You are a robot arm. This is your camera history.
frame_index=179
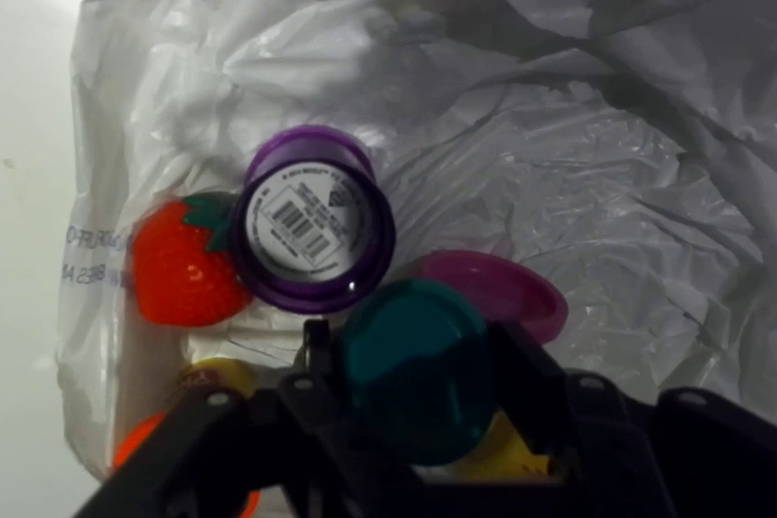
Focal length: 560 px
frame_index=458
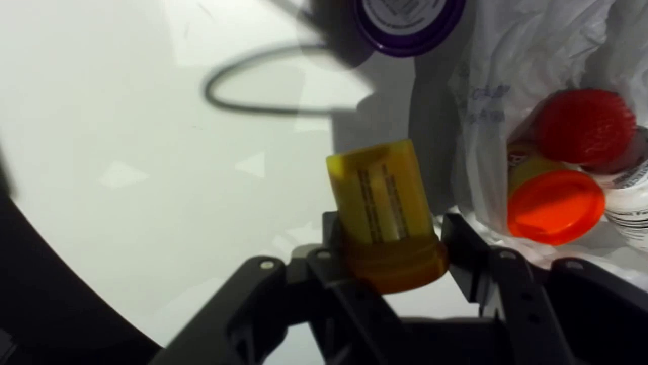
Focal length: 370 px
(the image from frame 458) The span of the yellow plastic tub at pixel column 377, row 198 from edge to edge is 3.7 cm.
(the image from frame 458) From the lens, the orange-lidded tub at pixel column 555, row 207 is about 21.0 cm away.
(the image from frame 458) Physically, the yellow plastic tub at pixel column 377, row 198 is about 5.9 cm in length.
